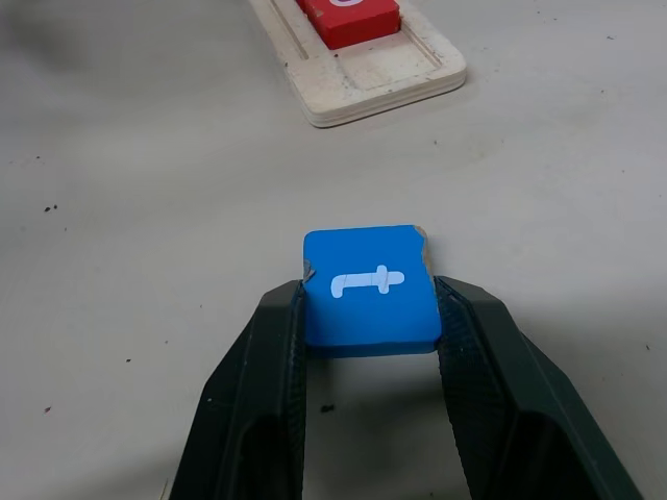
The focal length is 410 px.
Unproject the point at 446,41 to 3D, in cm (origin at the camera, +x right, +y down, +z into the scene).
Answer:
(4.4, -7.7, 15.1)

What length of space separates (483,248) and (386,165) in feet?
0.129

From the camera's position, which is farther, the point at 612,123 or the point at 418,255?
the point at 612,123

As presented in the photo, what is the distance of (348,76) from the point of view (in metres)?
0.148

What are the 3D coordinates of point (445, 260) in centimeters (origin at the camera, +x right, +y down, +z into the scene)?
(3.1, 0.3, 10.8)

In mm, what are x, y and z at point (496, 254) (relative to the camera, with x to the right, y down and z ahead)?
(44, 1, 106)

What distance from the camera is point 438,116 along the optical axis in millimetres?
136

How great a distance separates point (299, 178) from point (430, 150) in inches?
1.66

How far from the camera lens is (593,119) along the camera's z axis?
0.423ft

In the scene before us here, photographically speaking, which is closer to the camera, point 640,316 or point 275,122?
point 640,316

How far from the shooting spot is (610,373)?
0.087 meters

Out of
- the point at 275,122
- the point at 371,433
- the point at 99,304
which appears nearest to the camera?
the point at 371,433

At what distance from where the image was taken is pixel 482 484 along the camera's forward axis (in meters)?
0.066

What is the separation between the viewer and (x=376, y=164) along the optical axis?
127 millimetres

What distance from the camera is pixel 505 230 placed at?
11.0cm

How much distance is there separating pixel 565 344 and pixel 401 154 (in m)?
0.070

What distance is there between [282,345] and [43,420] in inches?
2.66

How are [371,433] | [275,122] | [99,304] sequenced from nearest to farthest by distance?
[371,433], [99,304], [275,122]

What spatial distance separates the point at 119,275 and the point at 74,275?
1.4 cm

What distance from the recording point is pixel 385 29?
16.0 centimetres

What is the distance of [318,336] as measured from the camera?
0.088m

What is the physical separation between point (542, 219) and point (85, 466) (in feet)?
0.411

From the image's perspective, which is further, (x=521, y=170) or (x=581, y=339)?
(x=521, y=170)
